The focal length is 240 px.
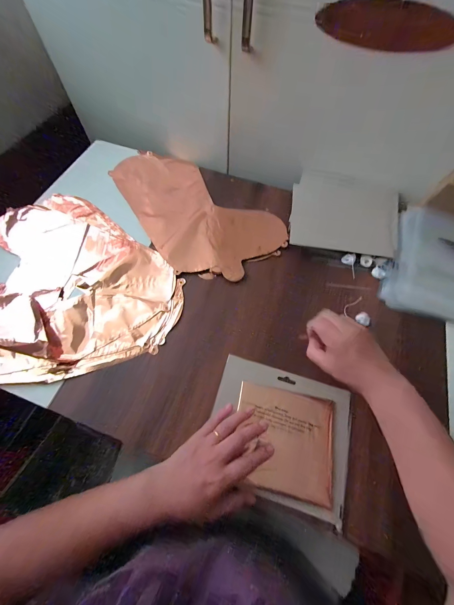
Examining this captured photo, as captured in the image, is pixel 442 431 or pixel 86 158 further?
pixel 86 158

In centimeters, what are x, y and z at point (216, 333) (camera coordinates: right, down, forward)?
(-1.7, 5.3, 41.5)

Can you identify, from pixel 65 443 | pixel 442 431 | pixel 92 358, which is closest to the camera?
pixel 442 431

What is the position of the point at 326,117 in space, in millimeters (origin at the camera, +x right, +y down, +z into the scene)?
(193, -358, 472)

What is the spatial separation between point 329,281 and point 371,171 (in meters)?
0.272

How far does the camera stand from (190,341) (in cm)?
40.4

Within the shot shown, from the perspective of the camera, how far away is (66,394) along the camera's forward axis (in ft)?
1.191

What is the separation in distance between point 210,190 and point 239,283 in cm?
24.9

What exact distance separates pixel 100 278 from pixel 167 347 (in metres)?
0.181

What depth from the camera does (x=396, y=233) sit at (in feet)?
1.566

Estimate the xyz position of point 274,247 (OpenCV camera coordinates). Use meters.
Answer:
(0.094, -0.109, 0.484)

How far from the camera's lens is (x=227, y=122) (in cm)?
53.4

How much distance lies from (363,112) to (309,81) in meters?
0.117

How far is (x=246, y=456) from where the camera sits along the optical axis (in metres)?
0.305

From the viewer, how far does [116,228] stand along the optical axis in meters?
0.493

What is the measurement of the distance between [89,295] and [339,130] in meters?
0.568

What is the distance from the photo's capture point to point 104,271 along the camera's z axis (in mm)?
445

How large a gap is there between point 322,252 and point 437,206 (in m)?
0.232

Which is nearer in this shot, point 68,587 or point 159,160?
point 68,587

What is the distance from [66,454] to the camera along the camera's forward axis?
0.324 m

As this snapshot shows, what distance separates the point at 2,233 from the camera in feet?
1.532

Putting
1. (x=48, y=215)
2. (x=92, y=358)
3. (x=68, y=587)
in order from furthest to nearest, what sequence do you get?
(x=48, y=215) → (x=92, y=358) → (x=68, y=587)
